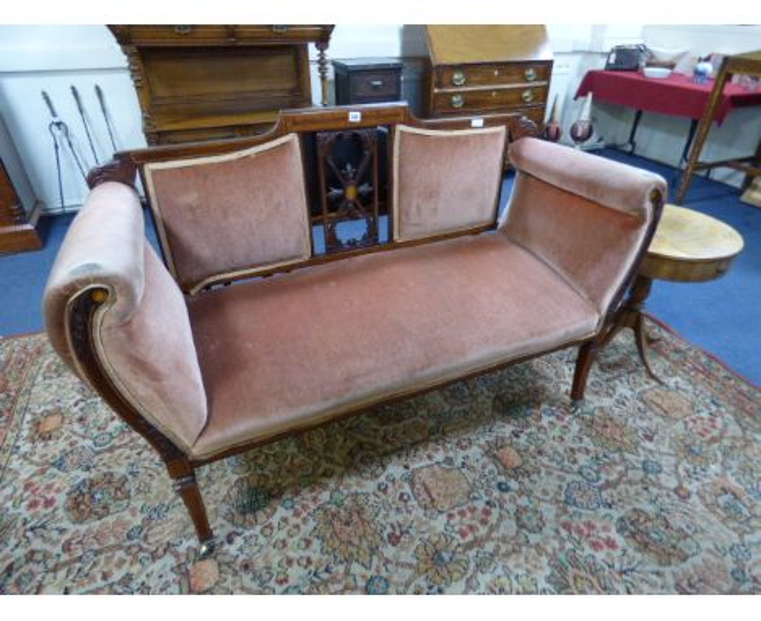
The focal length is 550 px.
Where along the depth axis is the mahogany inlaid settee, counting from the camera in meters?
1.37 metres.
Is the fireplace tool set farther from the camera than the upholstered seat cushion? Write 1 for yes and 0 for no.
1
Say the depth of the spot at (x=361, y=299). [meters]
1.39 metres.
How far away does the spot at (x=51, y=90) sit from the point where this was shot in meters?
2.51 metres.
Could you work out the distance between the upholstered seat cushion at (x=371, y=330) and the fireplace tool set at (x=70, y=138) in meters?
2.18 metres.
